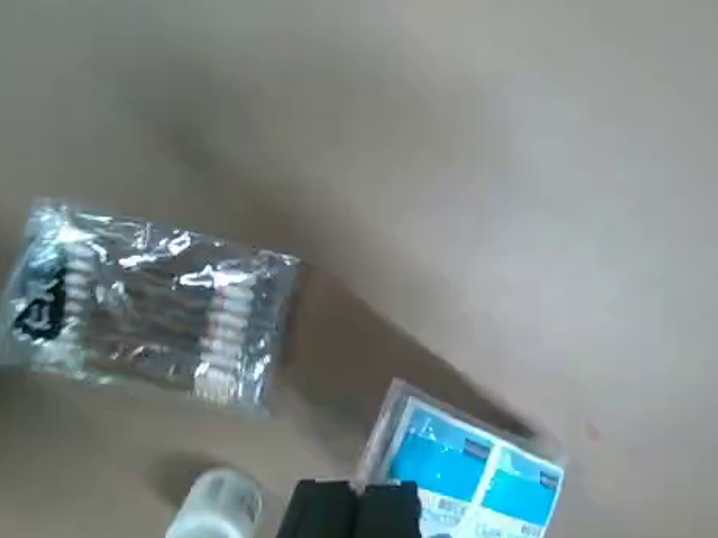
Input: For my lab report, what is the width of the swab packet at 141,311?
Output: 6.9cm, roughly.
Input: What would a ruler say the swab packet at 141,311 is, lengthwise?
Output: Maybe 11.5cm.
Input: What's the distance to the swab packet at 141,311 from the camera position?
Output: It's 24.9cm away.
